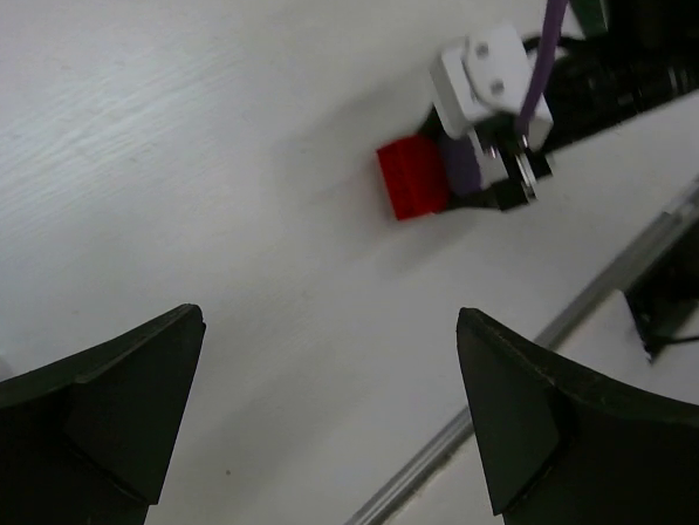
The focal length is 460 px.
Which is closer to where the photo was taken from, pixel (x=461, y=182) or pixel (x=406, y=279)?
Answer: pixel (x=461, y=182)
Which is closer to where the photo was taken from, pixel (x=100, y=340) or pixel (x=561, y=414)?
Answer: pixel (x=561, y=414)
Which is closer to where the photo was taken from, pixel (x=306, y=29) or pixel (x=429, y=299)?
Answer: pixel (x=306, y=29)
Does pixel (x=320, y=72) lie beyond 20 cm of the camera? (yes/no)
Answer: yes
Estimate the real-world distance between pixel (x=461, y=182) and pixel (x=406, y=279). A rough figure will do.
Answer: about 11 cm
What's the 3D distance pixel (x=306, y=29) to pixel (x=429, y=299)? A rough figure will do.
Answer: about 27 cm
